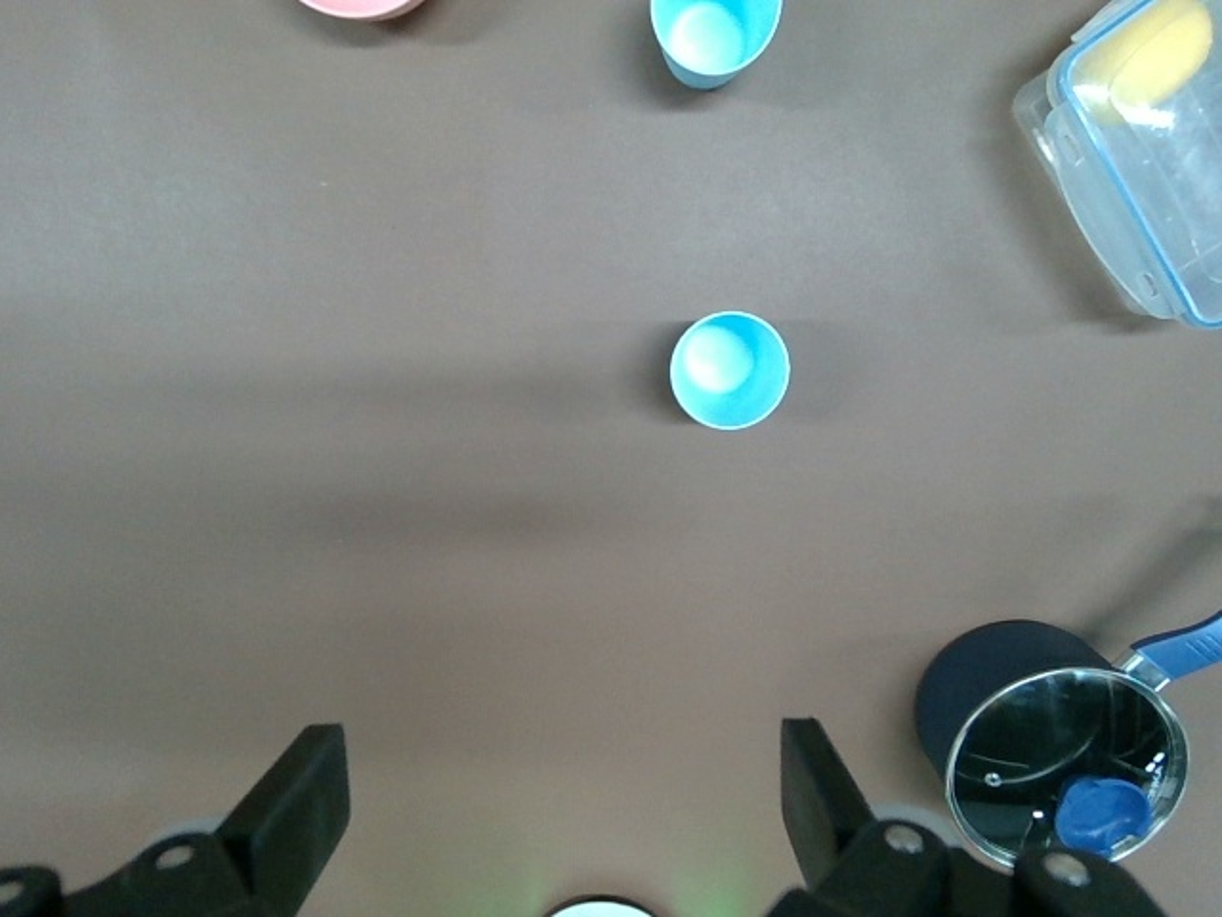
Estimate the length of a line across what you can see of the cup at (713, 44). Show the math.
Actual size: about 7.6 cm
Endpoints: (661, 44), (766, 44)
Size in pixels = 766 - 661 = 105 px
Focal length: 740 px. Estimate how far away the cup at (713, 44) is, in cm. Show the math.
Depth = focal length * actual size / size in pixels = 740 * 7.6 / 105 = 53.6 cm
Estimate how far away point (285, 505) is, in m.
0.611
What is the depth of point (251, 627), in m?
0.641
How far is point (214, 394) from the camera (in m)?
0.592
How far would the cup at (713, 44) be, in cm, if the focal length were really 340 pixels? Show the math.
Depth = focal length * actual size / size in pixels = 340 * 7.6 / 105 = 24.6 cm
